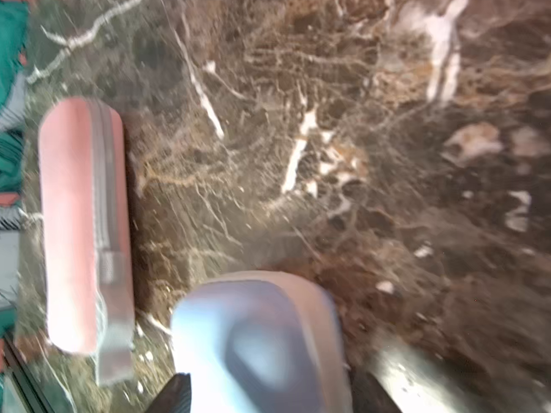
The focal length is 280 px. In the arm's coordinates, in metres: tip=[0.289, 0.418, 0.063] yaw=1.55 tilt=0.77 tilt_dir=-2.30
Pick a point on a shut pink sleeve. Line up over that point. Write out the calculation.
Shut pink sleeve: at (70, 222)
Where the gripper would land: (275, 380)
Offset right in the image ~ -0.171 m
Offset up in the image ~ 0.048 m
Image right, in the arm's axes = (cos(yaw), sin(yaw)) = (cos(1.55), sin(1.55)) = (0.021, 1.000)
Image up, in the arm's axes = (-sin(yaw), cos(yaw)) = (-1.000, 0.021)
Move = offset right * image right + offset up * image up = -0.171 * (0.021, 1.000) + 0.048 * (-1.000, 0.021) = (-0.052, -0.170) m
Goal = tip + move = (0.289, 0.418) + (-0.052, -0.170) = (0.237, 0.248) m
Length of the move = sqrt((-0.052)**2 + (-0.170)**2) = 0.178 m
Lined up to begin with (within 0.02 m)? 0.178 >= 0.02, so no
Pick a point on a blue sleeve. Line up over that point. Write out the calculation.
Blue sleeve: at (264, 345)
Where the gripper would land: (275, 380)
Offset right in the image ~ -0.005 m
Offset up in the image ~ 0.009 m
Image right, in the arm's axes = (cos(yaw), sin(yaw)) = (cos(1.55), sin(1.55)) = (0.021, 1.000)
Image up, in the arm's axes = (-sin(yaw), cos(yaw)) = (-1.000, 0.021)
Move = offset right * image right + offset up * image up = -0.005 * (0.021, 1.000) + 0.009 * (-1.000, 0.021) = (-0.009, -0.005) m
Goal = tip + move = (0.289, 0.418) + (-0.009, -0.005) = (0.280, 0.413) m
Length of the move = sqrt((-0.009)**2 + (-0.005)**2) = 0.010 m
Lined up to begin with (within 0.02 m)? 0.010 < 0.02, so yes
